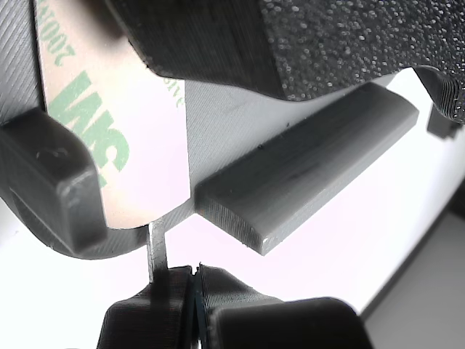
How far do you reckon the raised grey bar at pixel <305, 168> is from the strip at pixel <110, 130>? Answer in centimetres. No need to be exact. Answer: Roughly 6 cm.
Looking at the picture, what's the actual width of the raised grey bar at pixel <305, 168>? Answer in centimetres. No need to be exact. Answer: I'd put it at 2 cm.
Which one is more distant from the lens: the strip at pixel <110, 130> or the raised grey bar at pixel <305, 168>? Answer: My answer is the raised grey bar.
